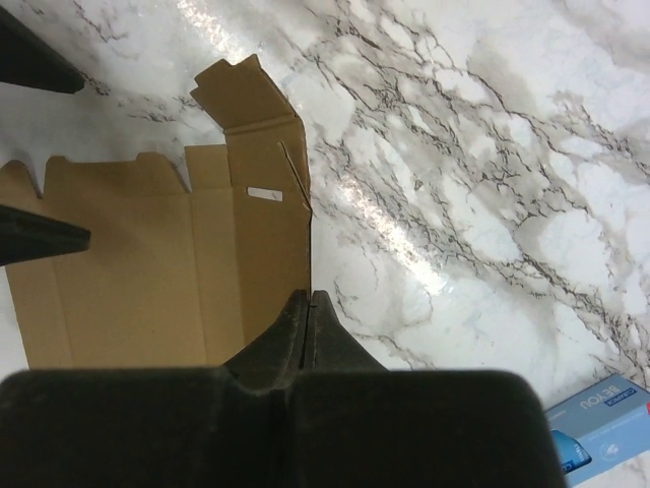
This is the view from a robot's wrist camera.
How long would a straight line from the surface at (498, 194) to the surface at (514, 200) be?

1.2 cm.

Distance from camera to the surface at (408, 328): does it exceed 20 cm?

Yep.

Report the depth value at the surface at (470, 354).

27.3 cm.

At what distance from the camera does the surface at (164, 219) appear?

22.2 cm.

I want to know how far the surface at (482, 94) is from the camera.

23.8 cm.

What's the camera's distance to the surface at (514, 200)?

25.4 cm.

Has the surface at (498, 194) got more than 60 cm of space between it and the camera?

Nope.

